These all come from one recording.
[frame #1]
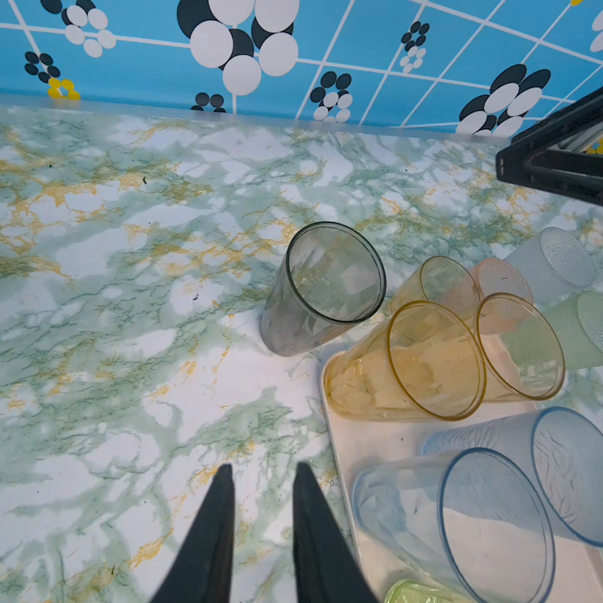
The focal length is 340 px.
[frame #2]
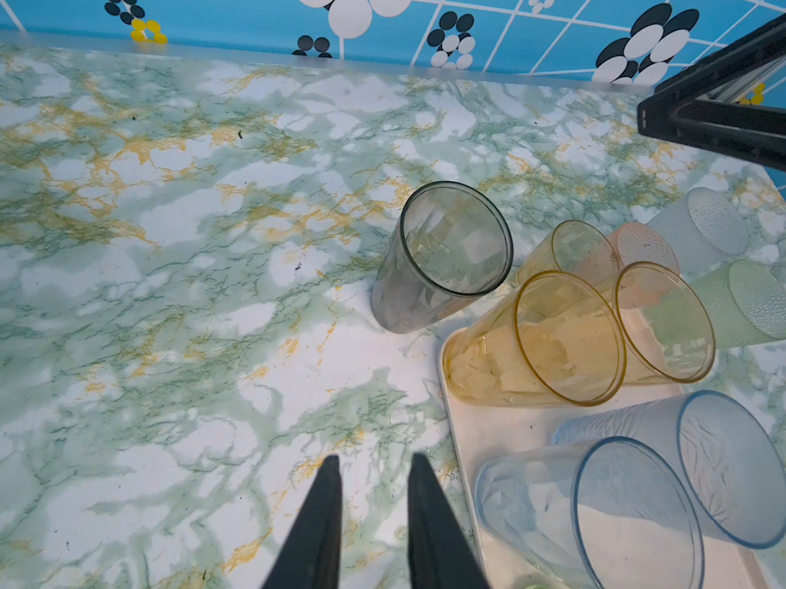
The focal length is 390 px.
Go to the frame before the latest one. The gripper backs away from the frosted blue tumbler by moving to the left.
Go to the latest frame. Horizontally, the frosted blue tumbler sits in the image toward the right.
